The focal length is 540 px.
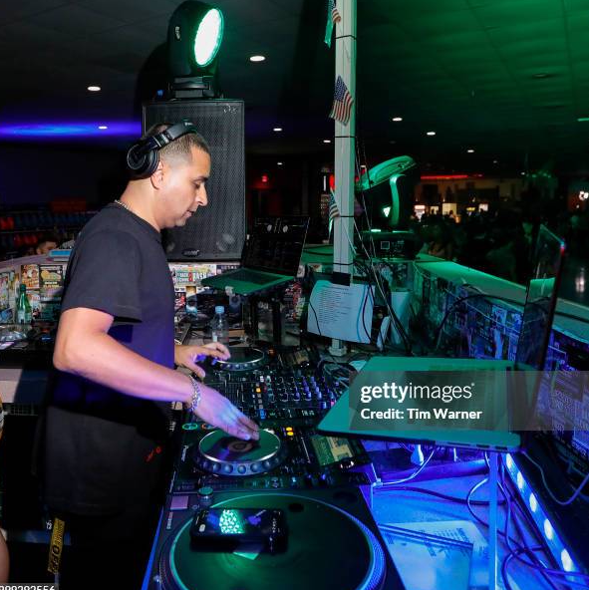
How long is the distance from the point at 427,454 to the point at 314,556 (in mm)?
563

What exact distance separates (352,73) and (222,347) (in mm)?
1166

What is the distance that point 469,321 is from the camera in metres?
1.68

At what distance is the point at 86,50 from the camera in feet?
16.6

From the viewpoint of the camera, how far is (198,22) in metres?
2.42

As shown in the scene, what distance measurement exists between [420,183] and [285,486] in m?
25.6

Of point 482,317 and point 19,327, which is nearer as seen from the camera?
point 482,317

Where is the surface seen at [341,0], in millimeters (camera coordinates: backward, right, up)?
(-2018, 175, 1099)

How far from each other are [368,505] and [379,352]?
114cm

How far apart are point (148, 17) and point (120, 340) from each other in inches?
148

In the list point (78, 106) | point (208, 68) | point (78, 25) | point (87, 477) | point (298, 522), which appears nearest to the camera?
point (298, 522)

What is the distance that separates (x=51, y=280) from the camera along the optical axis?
2592 millimetres

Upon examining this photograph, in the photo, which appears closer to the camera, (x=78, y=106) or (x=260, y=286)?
(x=260, y=286)

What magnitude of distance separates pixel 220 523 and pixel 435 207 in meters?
26.2

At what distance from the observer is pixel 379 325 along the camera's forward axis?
210 centimetres

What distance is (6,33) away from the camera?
180 inches

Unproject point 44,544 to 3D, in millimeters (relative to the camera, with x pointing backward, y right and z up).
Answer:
(-2157, -1006, -1004)

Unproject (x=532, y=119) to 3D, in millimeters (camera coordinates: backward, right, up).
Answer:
(-9022, 3983, 2940)

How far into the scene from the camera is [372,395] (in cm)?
91

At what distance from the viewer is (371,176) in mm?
2467

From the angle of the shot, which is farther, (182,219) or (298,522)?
(182,219)

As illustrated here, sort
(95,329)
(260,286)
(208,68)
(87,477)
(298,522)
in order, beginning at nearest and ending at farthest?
(298,522) → (95,329) → (87,477) → (260,286) → (208,68)

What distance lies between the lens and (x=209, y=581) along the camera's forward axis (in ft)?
2.36
